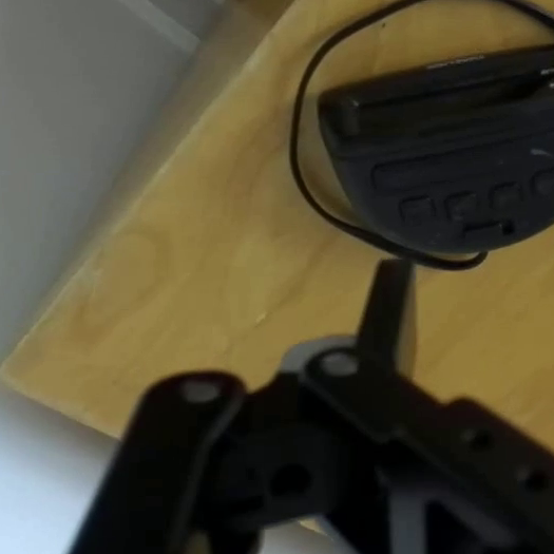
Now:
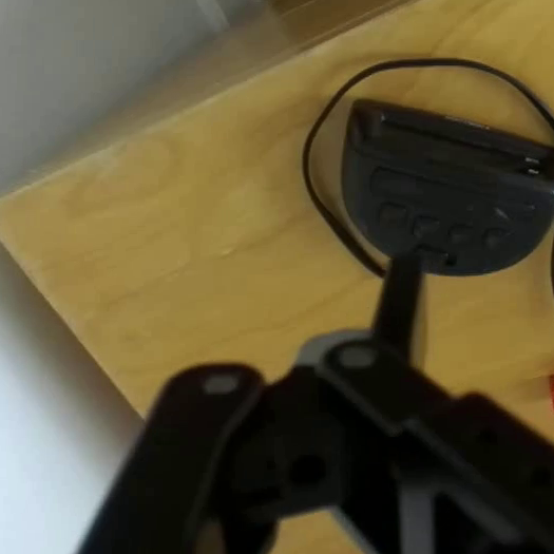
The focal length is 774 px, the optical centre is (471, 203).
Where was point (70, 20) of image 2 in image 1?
[34, 114]
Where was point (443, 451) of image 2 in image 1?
on the gripper
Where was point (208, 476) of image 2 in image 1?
on the gripper
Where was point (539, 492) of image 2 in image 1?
on the gripper
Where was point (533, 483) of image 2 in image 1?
on the gripper
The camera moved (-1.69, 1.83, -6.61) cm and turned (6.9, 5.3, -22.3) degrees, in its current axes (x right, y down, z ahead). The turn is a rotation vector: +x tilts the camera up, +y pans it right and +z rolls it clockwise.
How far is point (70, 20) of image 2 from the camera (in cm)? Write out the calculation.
Same point in image 1: (34, 114)
Lens distortion: small
With the camera's turn undone = (34, 114) rotated by (-6.9, -5.3, 22.3) degrees = (-2, 25)
Shift in x = -2 - 70 = -72 px
Pixels from centre = -2 - 471 = -473 px
Depth = (focal length * move right - pixels from centre * move ahead) / shift = (774 * (-1.69) - (-473) * (-6.61)) / (-72) = (-1308.06 - 3126.53) / (-72) = -4434.59 / (-72) = 61.6 cm
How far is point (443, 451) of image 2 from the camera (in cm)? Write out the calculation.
Same point in image 1: it moves with the camera, so can't triangulate
Depth by eye ≈ 8.8 cm
